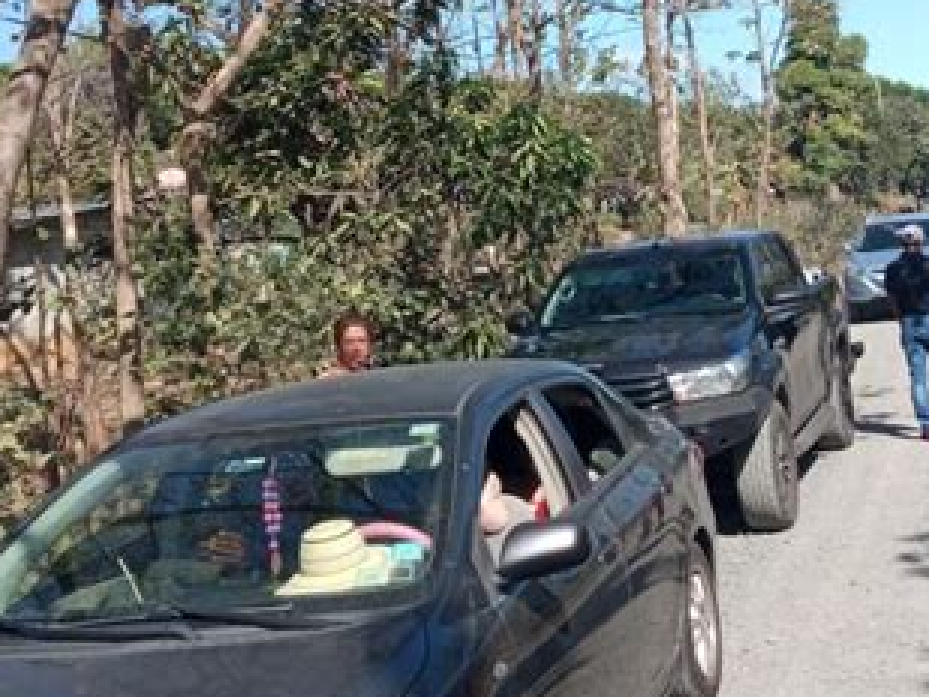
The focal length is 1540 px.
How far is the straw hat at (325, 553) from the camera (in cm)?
388.9
